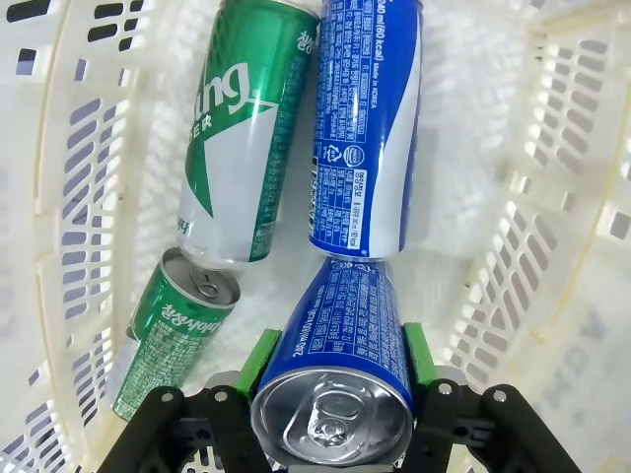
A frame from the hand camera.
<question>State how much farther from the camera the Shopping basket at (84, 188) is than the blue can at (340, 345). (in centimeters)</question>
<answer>5.0 cm</answer>
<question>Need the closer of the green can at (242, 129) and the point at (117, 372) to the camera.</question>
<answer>The green can at (242, 129)</answer>
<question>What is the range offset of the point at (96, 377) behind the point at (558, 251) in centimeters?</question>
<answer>6.5 cm</answer>
